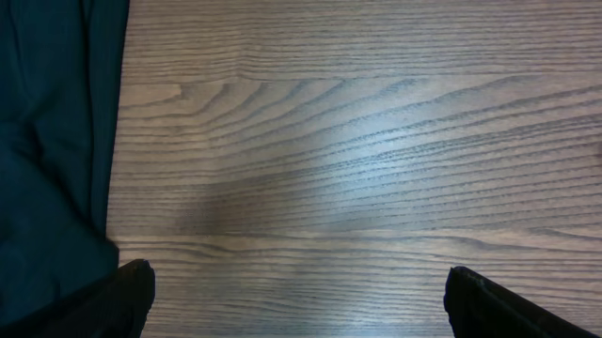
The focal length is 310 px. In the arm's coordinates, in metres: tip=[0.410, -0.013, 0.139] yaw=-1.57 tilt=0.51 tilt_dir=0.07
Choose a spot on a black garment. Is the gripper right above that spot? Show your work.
Black garment: at (61, 34)
Where the gripper would land: (307, 221)
Offset right in the picture ≈ -0.194 m
Offset up in the picture ≈ 0.146 m
Picture right, in the arm's axes = (cos(yaw), sin(yaw)) = (cos(-1.57), sin(-1.57)) = (0.001, -1.000)
Picture up, in the arm's axes = (-sin(yaw), cos(yaw)) = (1.000, 0.001)
Move = offset right × picture right + offset up × picture up = -0.194 × (0.001, -1.000) + 0.146 × (1.000, 0.001) = (0.146, 0.194) m
New position = tip + move = (0.410, -0.013) + (0.146, 0.194) = (0.556, 0.181) m
Length of the move = √(0.146² + 0.194²) = 0.243 m
Lined up (within 0.02 m)? 0.243 ≥ 0.02, so no
